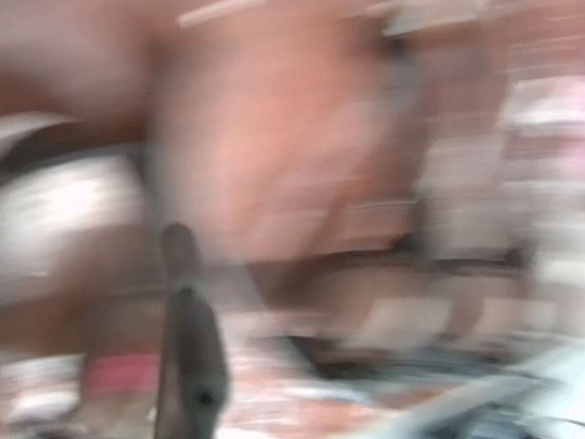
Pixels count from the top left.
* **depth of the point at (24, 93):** 11.3 cm
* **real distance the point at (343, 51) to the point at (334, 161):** 4.0 cm
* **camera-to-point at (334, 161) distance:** 21.2 cm
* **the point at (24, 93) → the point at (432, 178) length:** 20.0 cm
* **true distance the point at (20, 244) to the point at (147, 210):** 3.8 cm
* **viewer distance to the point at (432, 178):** 27.3 cm
